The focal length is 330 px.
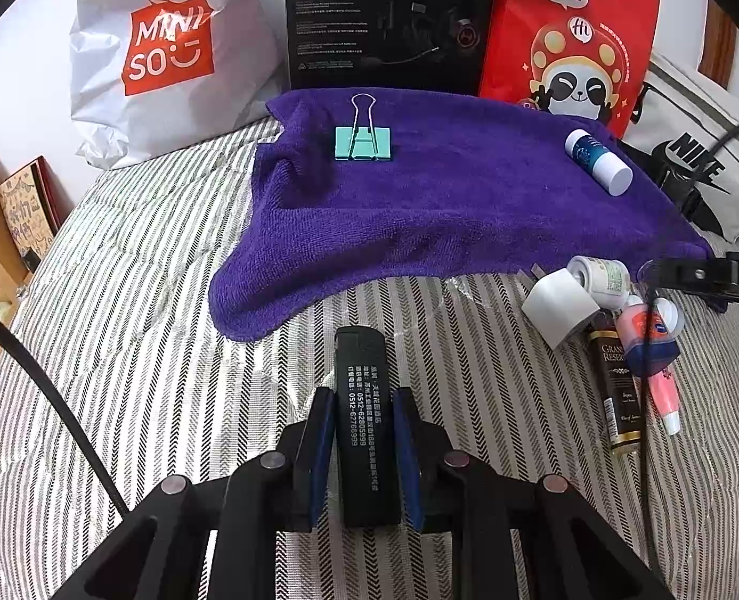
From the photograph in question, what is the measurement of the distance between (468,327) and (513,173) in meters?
0.162

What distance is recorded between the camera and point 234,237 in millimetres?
184

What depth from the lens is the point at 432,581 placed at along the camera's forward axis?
0.081 metres

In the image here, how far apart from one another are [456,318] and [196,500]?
5.14 inches

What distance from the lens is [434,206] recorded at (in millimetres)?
199

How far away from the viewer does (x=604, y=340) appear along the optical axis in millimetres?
135

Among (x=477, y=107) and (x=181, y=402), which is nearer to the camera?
(x=181, y=402)

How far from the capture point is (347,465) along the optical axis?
10.2cm

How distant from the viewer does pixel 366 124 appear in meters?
0.268

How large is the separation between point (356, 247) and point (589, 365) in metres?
0.131

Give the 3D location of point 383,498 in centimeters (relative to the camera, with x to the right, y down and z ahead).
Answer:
(0.5, 6.7, 9.6)

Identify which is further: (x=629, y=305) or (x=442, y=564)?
(x=629, y=305)

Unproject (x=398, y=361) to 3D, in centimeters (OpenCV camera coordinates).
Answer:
(1.2, 2.6, 13.8)

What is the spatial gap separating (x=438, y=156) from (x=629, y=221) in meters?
0.181

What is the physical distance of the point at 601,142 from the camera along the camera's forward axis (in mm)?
266

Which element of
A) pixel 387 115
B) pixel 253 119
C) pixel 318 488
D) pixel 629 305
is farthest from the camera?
pixel 253 119

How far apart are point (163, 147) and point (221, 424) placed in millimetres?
286

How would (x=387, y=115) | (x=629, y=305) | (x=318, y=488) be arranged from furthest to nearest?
(x=387, y=115)
(x=629, y=305)
(x=318, y=488)

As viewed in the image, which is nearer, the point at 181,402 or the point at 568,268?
the point at 181,402

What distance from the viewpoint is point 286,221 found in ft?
0.438

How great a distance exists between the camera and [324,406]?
0.104m

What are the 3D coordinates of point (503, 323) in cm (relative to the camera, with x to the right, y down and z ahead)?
(6.6, 1.1, 15.1)
